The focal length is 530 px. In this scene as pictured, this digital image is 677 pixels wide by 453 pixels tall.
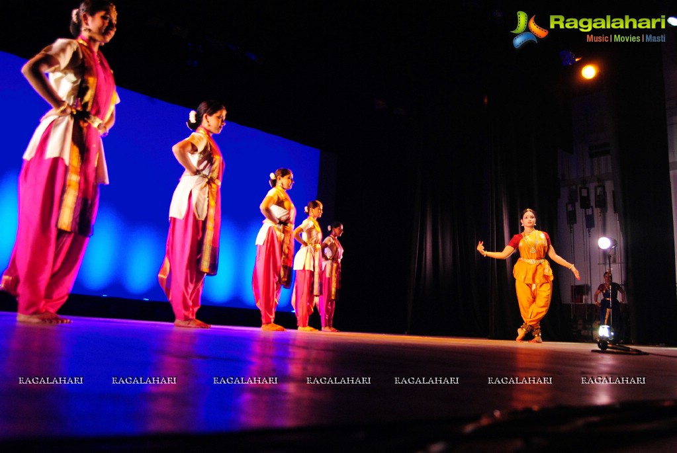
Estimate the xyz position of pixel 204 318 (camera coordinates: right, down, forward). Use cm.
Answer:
(-180, 124, 719)

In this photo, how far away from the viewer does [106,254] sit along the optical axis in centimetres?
616

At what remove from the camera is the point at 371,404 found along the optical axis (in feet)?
1.87

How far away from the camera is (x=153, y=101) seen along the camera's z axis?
6824 mm

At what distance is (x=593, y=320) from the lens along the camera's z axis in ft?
29.6

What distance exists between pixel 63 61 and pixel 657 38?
311 inches

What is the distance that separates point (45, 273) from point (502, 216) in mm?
6921

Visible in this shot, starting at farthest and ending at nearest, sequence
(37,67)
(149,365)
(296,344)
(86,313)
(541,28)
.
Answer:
(541,28)
(86,313)
(37,67)
(296,344)
(149,365)

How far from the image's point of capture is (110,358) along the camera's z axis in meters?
0.94

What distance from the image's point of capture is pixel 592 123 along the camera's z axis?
10.6m

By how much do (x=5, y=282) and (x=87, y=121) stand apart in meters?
0.83

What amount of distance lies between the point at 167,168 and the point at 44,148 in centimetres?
441

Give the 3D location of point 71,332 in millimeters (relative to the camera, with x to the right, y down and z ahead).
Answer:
(-854, 340, 1701)

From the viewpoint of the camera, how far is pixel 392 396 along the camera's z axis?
646 mm

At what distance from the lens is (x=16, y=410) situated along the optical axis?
42cm

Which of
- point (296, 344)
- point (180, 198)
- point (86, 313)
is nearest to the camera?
point (296, 344)

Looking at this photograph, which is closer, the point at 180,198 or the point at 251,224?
the point at 180,198

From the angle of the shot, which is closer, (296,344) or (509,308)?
(296,344)

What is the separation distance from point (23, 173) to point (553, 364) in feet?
7.82

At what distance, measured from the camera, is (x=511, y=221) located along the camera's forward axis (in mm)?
8148

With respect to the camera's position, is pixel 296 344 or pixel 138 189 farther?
pixel 138 189

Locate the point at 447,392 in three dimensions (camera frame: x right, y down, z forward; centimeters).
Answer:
(15, 23, 73)

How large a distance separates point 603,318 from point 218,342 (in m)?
7.02
